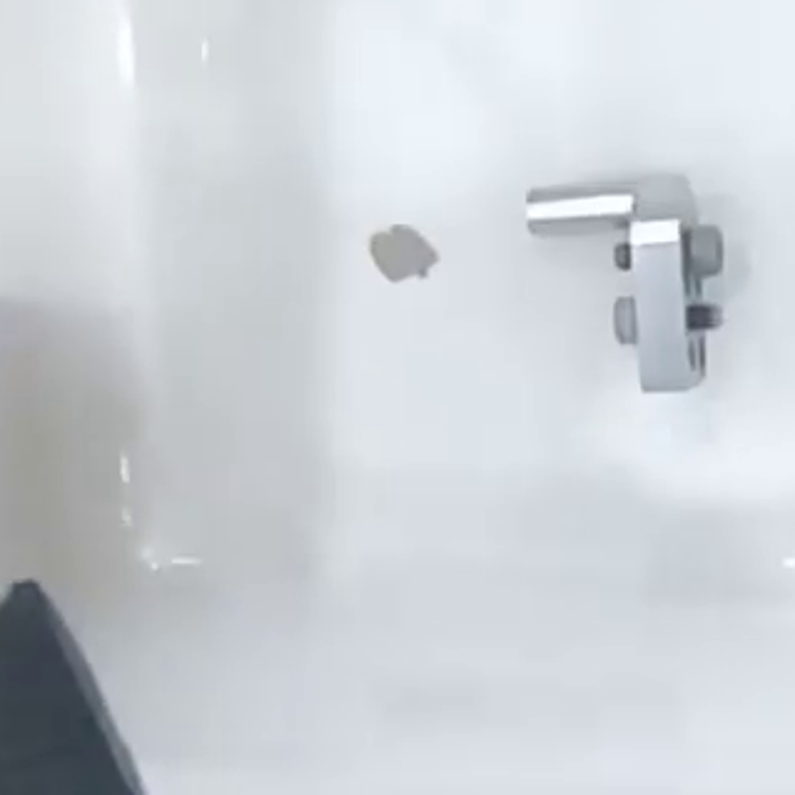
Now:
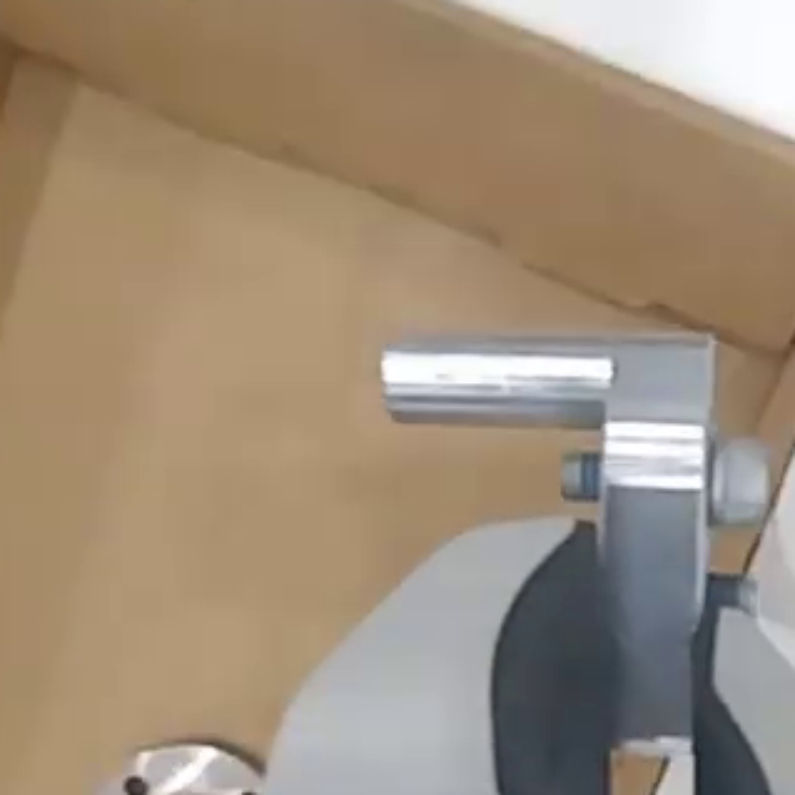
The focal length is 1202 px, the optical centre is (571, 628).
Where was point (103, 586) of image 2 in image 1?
out of view
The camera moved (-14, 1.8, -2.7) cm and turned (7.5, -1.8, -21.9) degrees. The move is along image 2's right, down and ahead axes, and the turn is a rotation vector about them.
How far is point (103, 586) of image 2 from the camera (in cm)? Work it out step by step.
Same point in image 1: out of view, so can't triangulate
Depth by eye ~ 30.1 cm
